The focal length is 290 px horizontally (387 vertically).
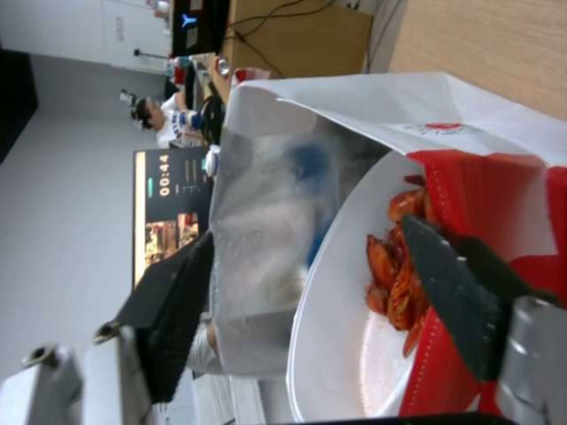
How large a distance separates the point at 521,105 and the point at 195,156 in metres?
1.006

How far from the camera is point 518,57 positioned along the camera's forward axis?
0.284m

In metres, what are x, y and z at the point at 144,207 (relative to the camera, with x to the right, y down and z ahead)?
(-0.515, -0.019, 1.046)

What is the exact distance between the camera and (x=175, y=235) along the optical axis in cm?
103.1

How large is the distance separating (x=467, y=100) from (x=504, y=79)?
0.037 metres

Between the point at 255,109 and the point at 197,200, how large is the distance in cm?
82.5

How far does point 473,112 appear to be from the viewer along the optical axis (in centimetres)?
28.9

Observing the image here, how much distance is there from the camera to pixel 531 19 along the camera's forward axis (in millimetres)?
276

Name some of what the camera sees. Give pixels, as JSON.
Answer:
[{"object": "container", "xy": [336, 330]}, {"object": "shrimp", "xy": [398, 277]}]

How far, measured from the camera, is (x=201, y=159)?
110.2 cm

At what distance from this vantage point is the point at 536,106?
10.69 inches

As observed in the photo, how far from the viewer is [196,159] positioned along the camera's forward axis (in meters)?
1.100

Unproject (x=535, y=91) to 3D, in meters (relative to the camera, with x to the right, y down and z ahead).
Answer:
(0.235, -0.087, 0.273)

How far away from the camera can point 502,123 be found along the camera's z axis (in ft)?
0.880
